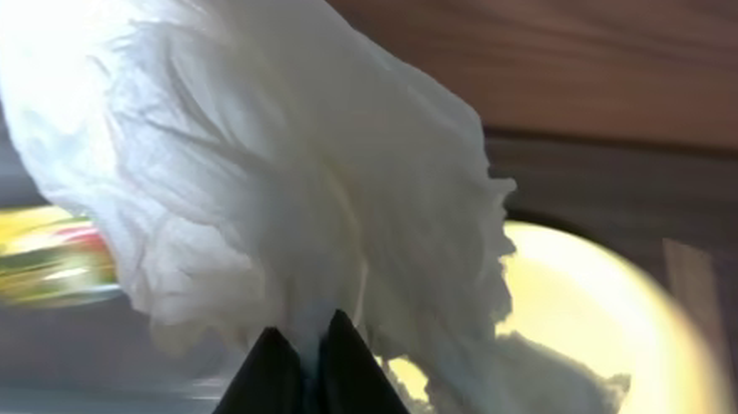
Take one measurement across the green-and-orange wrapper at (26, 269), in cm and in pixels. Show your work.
True size ≈ 5.1 cm
Edge pixels: (26, 208), (26, 305)
Size in the image = 305 − 208 = 97 px
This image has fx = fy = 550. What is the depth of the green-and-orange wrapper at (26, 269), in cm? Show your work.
Distance = focal length × true size ÷ size in the image = 550 × 5.1 ÷ 97 = 28.9 cm
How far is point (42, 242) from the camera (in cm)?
28.8
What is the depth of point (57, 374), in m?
0.271
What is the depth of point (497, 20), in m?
0.356
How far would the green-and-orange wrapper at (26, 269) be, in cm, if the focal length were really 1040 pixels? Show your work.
Distance = focal length × true size ÷ size in the image = 1040 × 5.1 ÷ 97 = 54.7 cm
